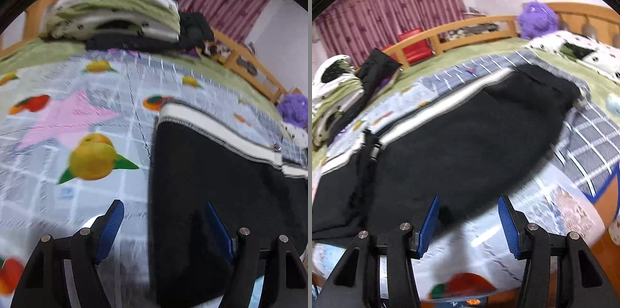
Please tell me the depth of point 244,77 as seen from the camera. Use inches. Answer: approx. 36.0 inches
Please tell me the depth of point 208,109 as seen from the camera. Use inches. Answer: approx. 12.1 inches
Please tell me the depth of the fruit-print sheet @ 48,165 as seen from the camera. Use inches. Answer: approx. 4.8 inches
